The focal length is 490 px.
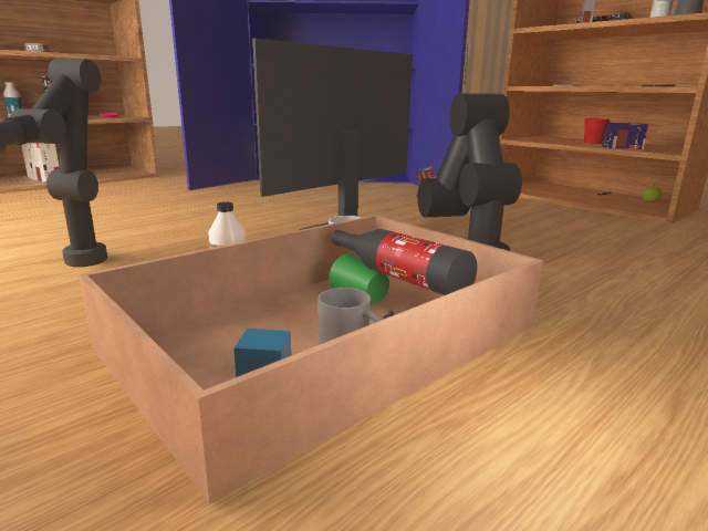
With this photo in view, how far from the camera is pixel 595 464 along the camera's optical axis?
0.53 meters

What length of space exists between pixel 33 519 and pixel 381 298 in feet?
1.94

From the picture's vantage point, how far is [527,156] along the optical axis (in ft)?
6.76

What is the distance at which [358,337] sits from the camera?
55.5cm

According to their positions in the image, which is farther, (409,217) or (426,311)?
(409,217)

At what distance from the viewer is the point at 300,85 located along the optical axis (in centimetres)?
115.8

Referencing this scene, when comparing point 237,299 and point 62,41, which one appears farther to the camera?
point 62,41

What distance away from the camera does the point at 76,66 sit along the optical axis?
1016 mm

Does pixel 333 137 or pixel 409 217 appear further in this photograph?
pixel 409 217

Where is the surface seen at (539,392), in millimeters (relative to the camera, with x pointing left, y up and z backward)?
(-250, -171, -661)

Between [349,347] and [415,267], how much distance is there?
0.26 m

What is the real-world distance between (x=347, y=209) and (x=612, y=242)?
2.381 ft

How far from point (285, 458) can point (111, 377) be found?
0.31 metres

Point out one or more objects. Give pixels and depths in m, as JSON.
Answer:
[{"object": "cup", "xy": [358, 277], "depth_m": 0.882}, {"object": "monitor", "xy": [330, 117], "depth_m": 1.249}, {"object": "block", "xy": [260, 349], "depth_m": 0.650}, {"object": "mug", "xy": [343, 318], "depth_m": 0.720}]

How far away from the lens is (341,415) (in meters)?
0.57

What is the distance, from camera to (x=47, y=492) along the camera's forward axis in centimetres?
48.5

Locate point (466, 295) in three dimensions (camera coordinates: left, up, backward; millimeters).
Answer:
(-156, -42, -681)

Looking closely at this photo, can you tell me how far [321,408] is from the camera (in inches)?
21.42
